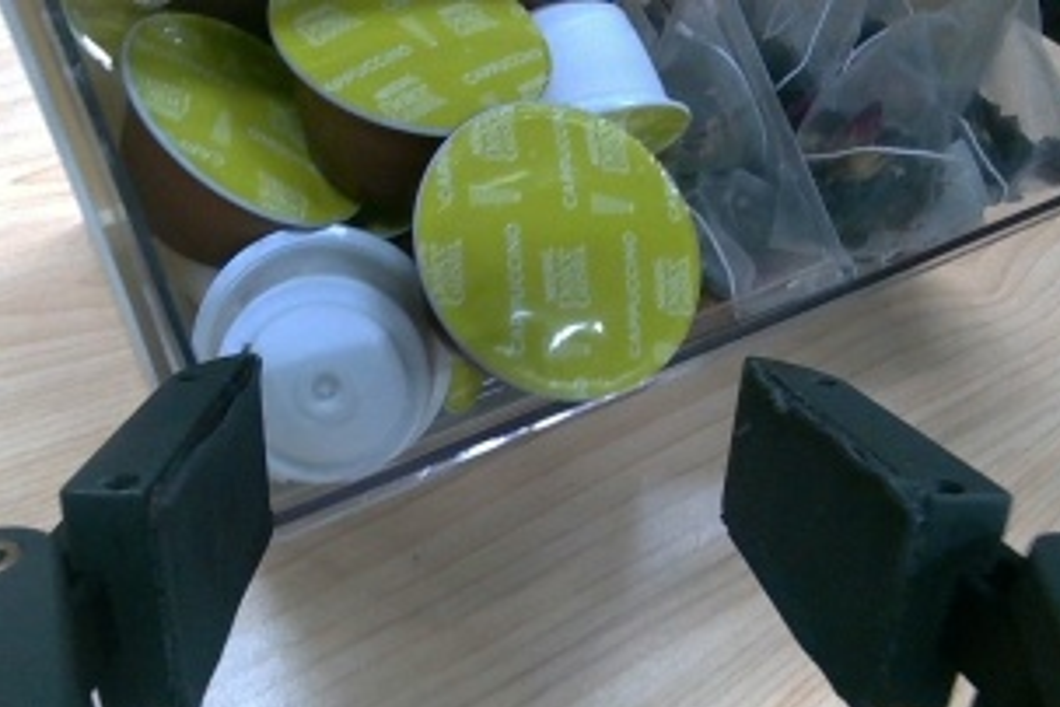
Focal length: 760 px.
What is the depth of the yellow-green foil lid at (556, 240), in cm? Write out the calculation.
Physical span ≈ 5.2 cm
Opposite edges: (556, 106), (556, 397)
Span in the image = 397 - 106 = 291 px
Depth = focal length × physical span / span in the image = 760 × 5.2 / 291 = 13.6 cm
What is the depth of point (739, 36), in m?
0.19
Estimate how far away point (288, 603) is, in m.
0.18
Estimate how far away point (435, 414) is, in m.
0.14
